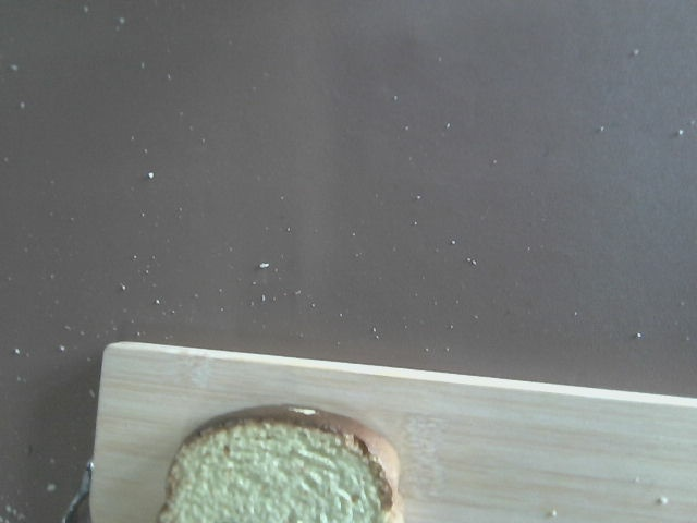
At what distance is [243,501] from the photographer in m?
0.204

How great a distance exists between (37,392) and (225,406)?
129 mm

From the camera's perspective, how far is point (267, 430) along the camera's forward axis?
20.4cm

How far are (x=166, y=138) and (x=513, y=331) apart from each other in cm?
20.5

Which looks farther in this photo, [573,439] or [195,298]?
[195,298]

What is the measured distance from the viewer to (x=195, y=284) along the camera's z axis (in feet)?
0.868

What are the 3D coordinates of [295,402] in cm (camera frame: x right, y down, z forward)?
(-2.4, 6.3, 22.2)

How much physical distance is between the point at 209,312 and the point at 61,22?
7.32 inches

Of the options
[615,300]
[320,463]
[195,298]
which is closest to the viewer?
[320,463]

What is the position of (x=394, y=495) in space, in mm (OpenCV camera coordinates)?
(18, 94, 202)

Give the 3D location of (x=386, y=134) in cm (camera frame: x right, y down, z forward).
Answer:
(1.8, -6.3, 25.3)

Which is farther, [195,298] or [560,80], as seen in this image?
[195,298]

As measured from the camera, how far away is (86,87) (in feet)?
0.915

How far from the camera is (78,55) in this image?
28.1 centimetres

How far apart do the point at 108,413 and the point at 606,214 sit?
0.248m

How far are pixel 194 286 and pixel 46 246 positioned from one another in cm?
9.0

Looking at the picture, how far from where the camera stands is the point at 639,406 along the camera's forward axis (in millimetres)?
205

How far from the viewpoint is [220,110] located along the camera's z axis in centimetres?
26.7

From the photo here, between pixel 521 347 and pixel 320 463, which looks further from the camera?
pixel 521 347

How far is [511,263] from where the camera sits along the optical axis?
242 millimetres

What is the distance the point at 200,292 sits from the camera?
26.4 centimetres

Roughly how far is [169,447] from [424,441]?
0.113 m

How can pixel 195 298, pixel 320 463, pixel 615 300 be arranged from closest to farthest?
1. pixel 320 463
2. pixel 615 300
3. pixel 195 298
